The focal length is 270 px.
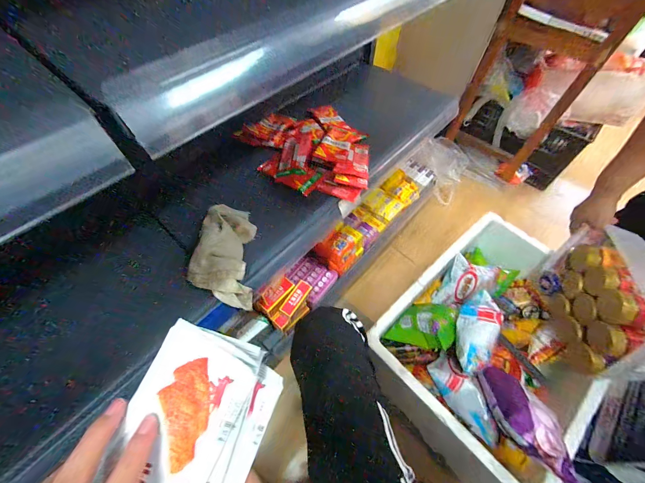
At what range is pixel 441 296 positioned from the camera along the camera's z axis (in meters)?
0.795

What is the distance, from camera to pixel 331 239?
820 millimetres

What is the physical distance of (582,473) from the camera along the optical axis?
0.618 meters

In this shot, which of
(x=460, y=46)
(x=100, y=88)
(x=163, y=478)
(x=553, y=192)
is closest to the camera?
(x=163, y=478)

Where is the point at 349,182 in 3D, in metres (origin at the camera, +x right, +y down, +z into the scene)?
(0.061, -0.131, 0.606)

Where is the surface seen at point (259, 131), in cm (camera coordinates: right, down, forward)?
(-16.3, -28.7, 71.5)

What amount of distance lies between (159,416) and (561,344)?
928 millimetres

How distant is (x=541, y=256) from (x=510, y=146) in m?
0.726

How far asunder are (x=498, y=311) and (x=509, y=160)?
3.378 ft

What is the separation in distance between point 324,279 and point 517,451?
0.564 m

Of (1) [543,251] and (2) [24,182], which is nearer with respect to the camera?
(2) [24,182]

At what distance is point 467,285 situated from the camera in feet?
2.515

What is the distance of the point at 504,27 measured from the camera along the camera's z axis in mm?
1050

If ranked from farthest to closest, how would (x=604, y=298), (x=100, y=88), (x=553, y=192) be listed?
(x=553, y=192) > (x=604, y=298) > (x=100, y=88)

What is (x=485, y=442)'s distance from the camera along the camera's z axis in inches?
23.02

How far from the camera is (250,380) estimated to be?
7.32 inches

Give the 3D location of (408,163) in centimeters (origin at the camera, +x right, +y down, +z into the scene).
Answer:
(34.6, -31.2, 110.0)

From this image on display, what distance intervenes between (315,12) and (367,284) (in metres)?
1.029

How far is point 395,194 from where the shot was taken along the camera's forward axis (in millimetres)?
1005

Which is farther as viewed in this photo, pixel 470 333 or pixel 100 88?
pixel 470 333

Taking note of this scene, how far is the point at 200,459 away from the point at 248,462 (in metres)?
0.031

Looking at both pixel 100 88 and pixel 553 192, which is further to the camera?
pixel 553 192

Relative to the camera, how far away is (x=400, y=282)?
119.3cm
